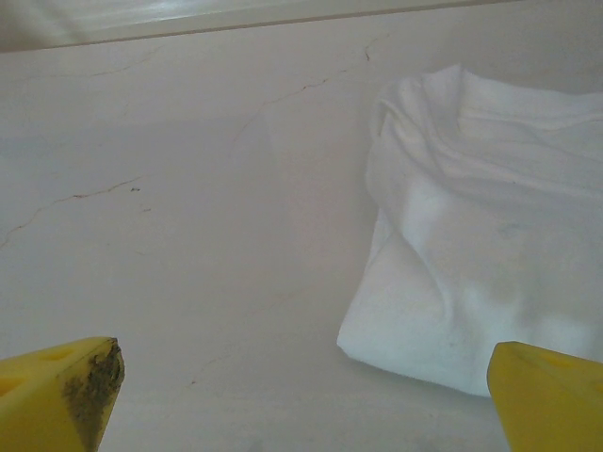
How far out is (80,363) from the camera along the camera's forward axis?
0.079 meters

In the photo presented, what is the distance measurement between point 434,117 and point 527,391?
14.1 cm

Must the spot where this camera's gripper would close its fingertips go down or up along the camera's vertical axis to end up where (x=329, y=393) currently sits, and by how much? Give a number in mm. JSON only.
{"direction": "down", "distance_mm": 37}

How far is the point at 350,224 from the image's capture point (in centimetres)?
21.0

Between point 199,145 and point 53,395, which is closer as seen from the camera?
point 53,395

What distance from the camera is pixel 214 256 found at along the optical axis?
208 mm

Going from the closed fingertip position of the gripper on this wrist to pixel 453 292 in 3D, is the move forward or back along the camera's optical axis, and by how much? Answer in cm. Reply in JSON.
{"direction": "forward", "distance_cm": 3.7}

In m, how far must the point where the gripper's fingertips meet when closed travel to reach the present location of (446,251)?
0.071

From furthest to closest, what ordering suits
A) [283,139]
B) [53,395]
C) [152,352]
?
[283,139] > [152,352] > [53,395]

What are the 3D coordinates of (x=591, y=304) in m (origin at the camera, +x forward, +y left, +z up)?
(0.128, -0.102, -0.027)

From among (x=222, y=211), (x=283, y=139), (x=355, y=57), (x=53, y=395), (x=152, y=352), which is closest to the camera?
(x=53, y=395)

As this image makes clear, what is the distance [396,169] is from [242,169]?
121 millimetres

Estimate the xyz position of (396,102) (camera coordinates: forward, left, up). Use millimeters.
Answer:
(189, -49, 64)

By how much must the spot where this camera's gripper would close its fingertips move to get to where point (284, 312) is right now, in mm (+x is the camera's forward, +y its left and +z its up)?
(88, 9, -9)

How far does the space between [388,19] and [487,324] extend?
1.061 ft

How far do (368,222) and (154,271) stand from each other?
123mm

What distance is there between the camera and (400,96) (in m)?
0.195

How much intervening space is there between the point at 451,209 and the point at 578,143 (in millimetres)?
72

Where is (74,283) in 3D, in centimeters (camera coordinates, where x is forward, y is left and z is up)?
(20.8, 12.7, -3.3)

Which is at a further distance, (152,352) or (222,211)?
(222,211)

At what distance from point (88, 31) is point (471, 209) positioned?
452mm

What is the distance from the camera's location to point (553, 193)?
13.4 centimetres

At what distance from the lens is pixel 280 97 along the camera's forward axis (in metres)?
0.294

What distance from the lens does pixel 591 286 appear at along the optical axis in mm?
126

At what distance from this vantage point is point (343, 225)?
0.688 ft

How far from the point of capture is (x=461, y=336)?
13.2 cm
